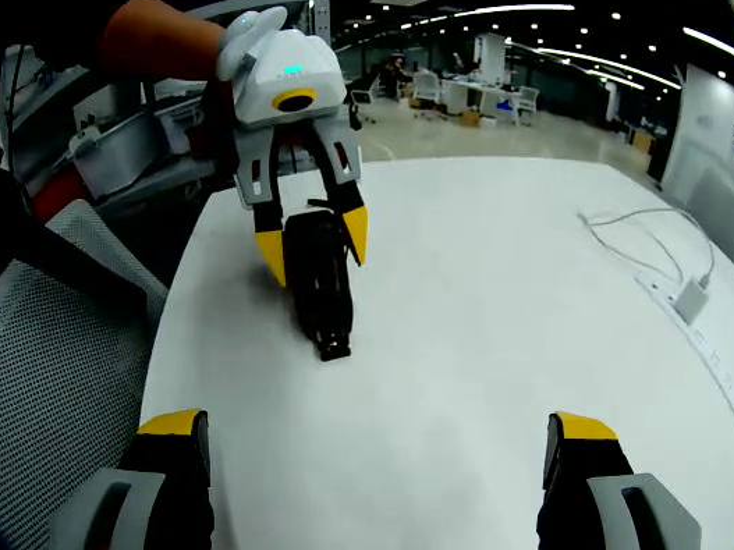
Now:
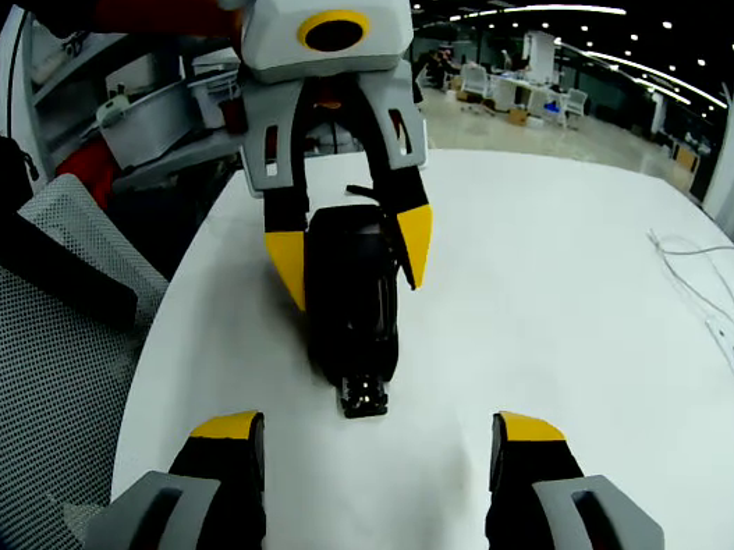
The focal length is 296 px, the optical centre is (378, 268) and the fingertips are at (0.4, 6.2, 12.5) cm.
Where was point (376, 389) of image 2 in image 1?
[340, 336]
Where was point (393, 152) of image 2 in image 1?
[338, 172]
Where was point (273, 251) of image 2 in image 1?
[261, 246]
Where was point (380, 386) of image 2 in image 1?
[344, 335]
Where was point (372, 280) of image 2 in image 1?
[330, 259]
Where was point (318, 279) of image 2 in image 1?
[295, 258]
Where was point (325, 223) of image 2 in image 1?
[294, 225]
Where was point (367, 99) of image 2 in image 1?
[318, 136]
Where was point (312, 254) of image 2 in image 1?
[287, 246]
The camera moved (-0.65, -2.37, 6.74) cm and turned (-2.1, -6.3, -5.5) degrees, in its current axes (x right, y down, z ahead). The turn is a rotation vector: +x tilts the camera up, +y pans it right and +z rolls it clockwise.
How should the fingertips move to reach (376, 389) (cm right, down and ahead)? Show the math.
Match in image 1: (340, 336)
Lens distortion: too large to triangulate
Depth ~ 14.9 cm
Right of the camera ~ -0.1 cm
Down from the camera ~ 6.5 cm
Offset = (right, down, depth) - fingertips = (-0.1, 6.5, 14.9) - (0.4, 6.2, 12.5) = (-0.5, 0.3, 2.4) cm
Between the fingers? no
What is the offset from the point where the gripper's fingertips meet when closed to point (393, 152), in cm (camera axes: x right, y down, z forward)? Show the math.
Match in image 1: (338, 172)
Lens distortion: too large to triangulate
Depth ~ 14.3 cm
Right of the camera ~ 0.8 cm
Down from the camera ~ -6.0 cm
Offset = (right, down, depth) - fingertips = (0.8, -6.0, 14.3) - (0.4, 6.2, 12.5) = (0.4, -12.2, 1.8) cm
Between the fingers? no
